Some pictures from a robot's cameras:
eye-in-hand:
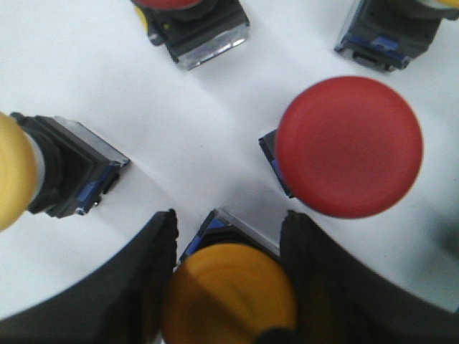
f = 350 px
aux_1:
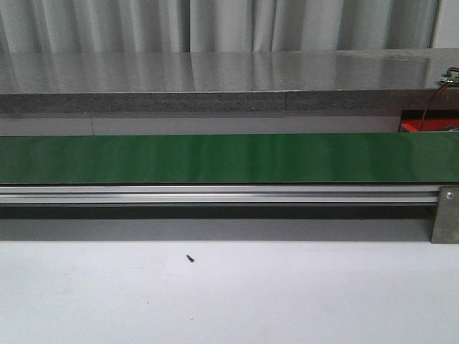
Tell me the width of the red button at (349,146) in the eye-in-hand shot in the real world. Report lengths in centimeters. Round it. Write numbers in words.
Four centimetres

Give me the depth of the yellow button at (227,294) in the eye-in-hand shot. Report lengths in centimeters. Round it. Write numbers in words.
Ten centimetres

